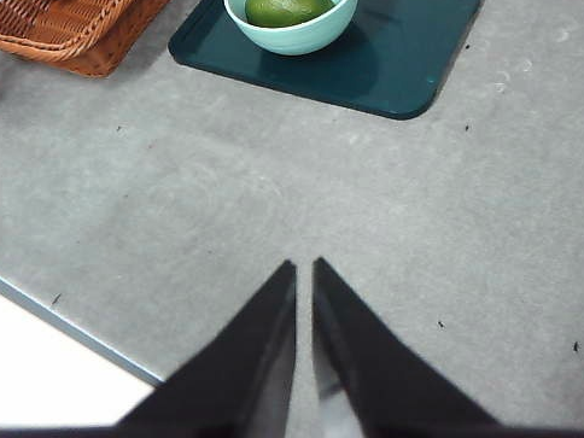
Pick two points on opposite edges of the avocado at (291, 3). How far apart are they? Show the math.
Real size ≈ 7.6 cm
Edge pixels: (245, 3), (332, 3)
Size in pixels = 332 - 245 = 87 px
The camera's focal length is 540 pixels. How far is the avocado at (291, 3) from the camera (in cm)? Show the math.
Depth = focal length · real size / size in pixels = 540 · 7.6 / 87 = 47.2 cm
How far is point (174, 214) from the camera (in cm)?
42.3
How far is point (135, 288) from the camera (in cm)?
39.2
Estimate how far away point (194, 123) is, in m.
0.47
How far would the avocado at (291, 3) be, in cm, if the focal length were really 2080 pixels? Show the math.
Depth = focal length · real size / size in pixels = 2080 · 7.6 / 87 = 181.7 cm
